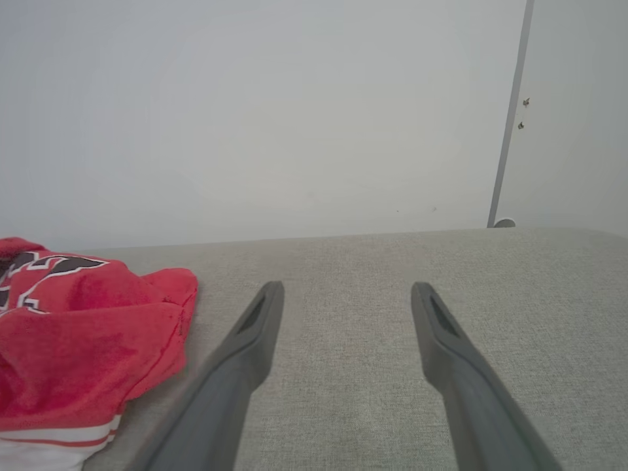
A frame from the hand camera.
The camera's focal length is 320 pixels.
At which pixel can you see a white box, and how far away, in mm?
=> White box not found
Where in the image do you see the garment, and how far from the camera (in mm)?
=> (55, 327), 189 mm
